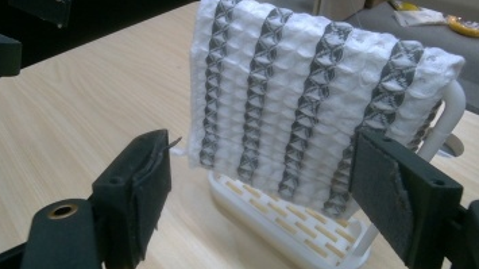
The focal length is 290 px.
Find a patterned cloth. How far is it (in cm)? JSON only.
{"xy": [301, 77], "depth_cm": 15.8}
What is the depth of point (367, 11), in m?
2.016
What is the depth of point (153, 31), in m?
0.562
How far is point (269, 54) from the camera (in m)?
0.163
